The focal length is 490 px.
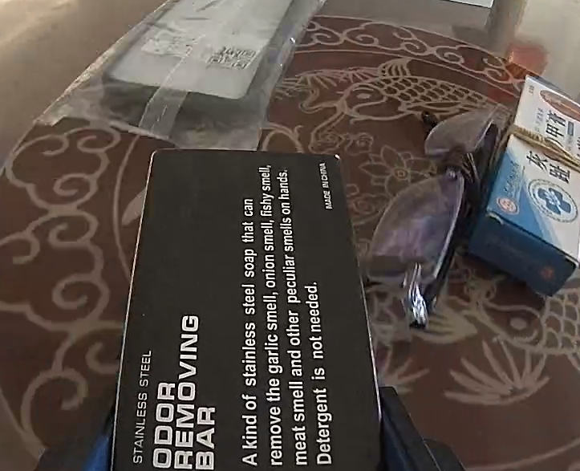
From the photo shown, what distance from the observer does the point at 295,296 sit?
120 mm

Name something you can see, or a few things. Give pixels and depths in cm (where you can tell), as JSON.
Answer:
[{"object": "blue medicine box", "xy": [537, 190], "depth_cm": 18.2}, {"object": "glasses", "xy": [425, 214]}, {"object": "black box", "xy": [249, 326], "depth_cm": 11.2}]

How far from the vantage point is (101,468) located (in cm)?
8.5

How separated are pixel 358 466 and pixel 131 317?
0.061 m

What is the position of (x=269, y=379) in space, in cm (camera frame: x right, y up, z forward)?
(-0.4, -3.1, 10.4)

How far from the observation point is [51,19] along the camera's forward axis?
29.9 centimetres

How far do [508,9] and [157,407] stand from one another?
466 mm

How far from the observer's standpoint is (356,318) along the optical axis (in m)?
0.118

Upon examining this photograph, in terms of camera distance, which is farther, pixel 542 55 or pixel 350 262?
pixel 542 55

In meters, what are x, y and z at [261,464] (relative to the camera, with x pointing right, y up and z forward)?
(-0.005, -0.046, 0.092)

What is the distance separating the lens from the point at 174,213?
5.24 inches

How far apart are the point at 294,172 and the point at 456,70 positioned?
0.644 feet

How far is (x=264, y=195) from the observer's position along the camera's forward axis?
0.467 feet

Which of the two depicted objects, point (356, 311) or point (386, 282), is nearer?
point (356, 311)

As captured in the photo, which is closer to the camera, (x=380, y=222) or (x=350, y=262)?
(x=350, y=262)

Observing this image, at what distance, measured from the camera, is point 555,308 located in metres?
0.175

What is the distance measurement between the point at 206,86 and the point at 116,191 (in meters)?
0.070

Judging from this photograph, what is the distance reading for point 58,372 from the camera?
136 mm
